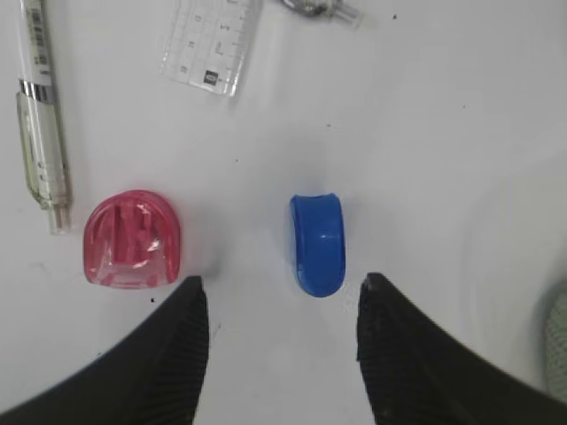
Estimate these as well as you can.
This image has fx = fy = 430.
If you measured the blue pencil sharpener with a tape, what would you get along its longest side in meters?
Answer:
0.040m.
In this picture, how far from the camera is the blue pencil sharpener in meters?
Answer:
0.164m.
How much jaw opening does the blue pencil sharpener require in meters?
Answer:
0.020m.
